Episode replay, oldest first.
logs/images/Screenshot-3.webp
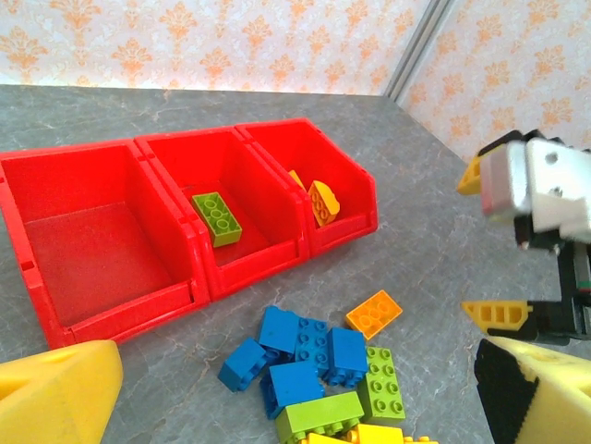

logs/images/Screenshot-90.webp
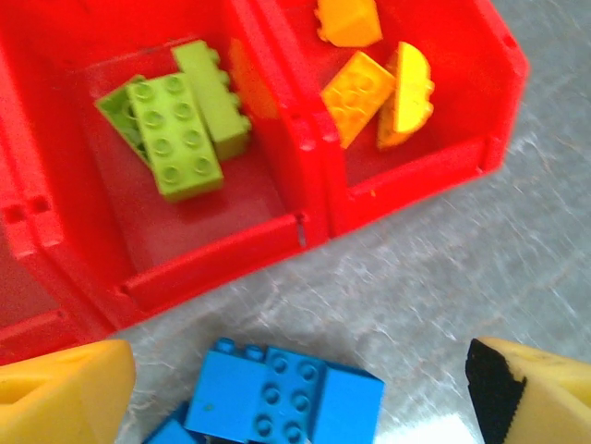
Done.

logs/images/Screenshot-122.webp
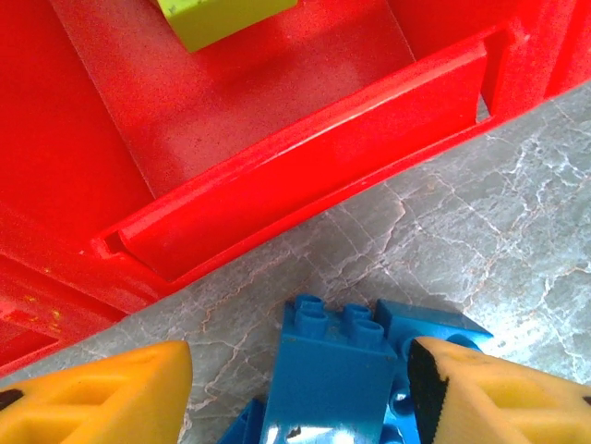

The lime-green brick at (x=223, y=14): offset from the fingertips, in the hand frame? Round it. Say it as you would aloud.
left two centimetres, up eight centimetres, forward three centimetres
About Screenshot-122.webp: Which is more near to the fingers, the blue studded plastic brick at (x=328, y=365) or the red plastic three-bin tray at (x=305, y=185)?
the blue studded plastic brick
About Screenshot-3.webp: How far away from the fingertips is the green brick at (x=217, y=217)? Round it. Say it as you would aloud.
thirty-one centimetres
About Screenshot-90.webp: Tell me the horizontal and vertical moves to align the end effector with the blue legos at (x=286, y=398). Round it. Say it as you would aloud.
left zero centimetres, down ten centimetres
